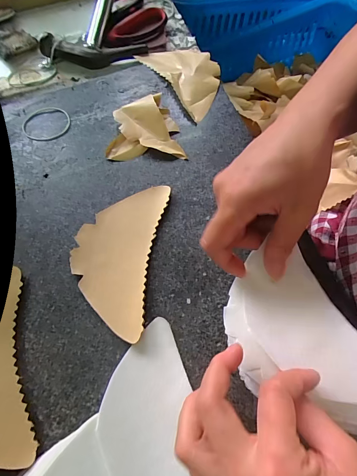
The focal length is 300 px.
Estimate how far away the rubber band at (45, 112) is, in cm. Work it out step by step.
Edge pixels: (22, 124), (71, 124)
Actual size ≈ 5.9 cm
Size in the image = 71 − 22 = 49 px
Distance from the camera = focal length × actual size / size in the image = 300 × 5.9 / 49 = 36.1 cm
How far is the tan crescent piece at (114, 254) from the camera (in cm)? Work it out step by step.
Edge pixels: (162, 185), (131, 344)
Actual size ≈ 15.1 cm
Size in the image = √((162 − 131)² + (344 − 185)²) = 162 px
Distance from the camera = focal length × actual size / size in the image = 300 × 15.1 / 162 = 28.0 cm
